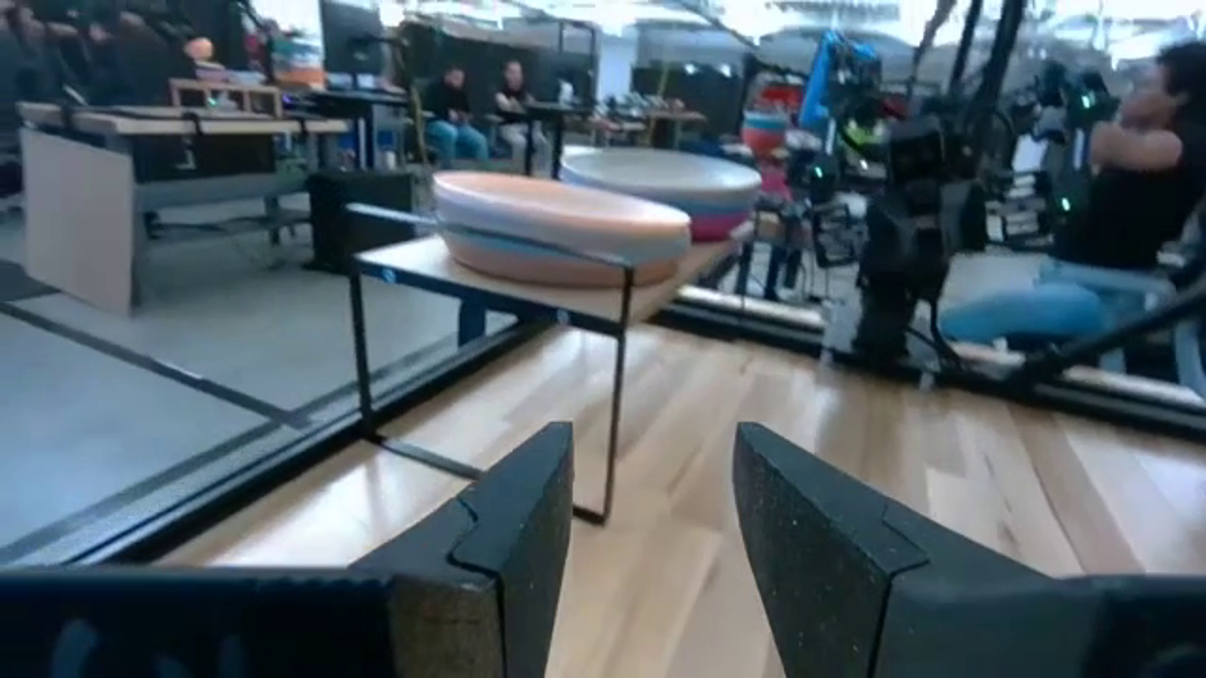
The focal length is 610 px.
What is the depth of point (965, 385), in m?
0.67
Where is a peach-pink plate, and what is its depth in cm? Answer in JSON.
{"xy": [588, 219], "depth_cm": 36.5}
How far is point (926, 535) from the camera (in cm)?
6.6
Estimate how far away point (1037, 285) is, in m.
2.00
